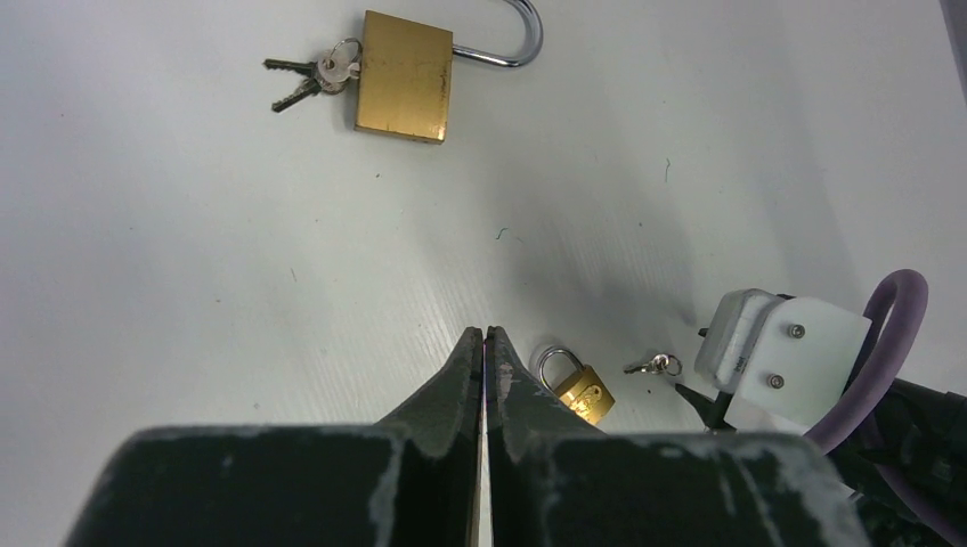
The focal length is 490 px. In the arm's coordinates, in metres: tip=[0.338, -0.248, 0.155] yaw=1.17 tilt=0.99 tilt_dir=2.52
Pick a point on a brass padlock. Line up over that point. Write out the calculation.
Brass padlock: pixel (582, 392)
Spot straight below the gripper: (407, 325)
Error right in the picture ≈ 0.107 m
Error up in the picture ≈ -0.044 m
Picture right, in the arm's axes = (cos(yaw), sin(yaw)) = (cos(1.17), sin(1.17)) = (0.390, 0.921)
Picture up, in the arm's axes = (-sin(yaw), cos(yaw)) = (-0.921, 0.390)
Move = error right * picture right + error up * picture up = 0.107 * (0.390, 0.921) + (-0.044) * (-0.921, 0.390) = (0.082, 0.081) m
Target = tip + move = (0.338, -0.248) + (0.082, 0.081) = (0.420, -0.167) m
Distance to move = sqrt(0.082^2 + 0.081^2) = 0.115 m
Already lined up (within 0.02 m)? 0.115 >= 0.02, so no
